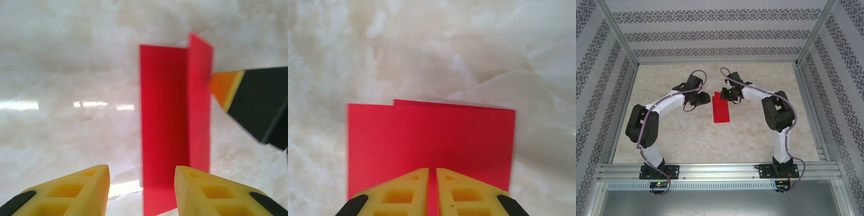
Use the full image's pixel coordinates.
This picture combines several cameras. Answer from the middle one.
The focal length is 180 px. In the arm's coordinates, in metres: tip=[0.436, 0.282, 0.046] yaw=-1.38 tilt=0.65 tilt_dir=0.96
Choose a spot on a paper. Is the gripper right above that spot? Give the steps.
Paper: pixel (432, 135)
Spot straight below the gripper: (454, 161)
Offset right in the image: about -0.016 m
Offset up in the image: about 0.017 m
Image right, in the arm's axes = (cos(yaw), sin(yaw)) = (cos(-1.38), sin(-1.38)) = (0.190, -0.982)
Image up, in the arm's axes = (-sin(yaw), cos(yaw)) = (0.982, 0.190)
Move = offset right * image right + offset up * image up = -0.016 * (0.190, -0.982) + 0.017 * (0.982, 0.190) = (0.014, 0.019) m
Target = tip + move = (0.436, 0.282) + (0.014, 0.019) = (0.450, 0.301) m
Distance to move = sqrt(0.014^2 + 0.019^2) = 0.024 m
Lined up (within 0.02 m)? 0.024 >= 0.02, so no
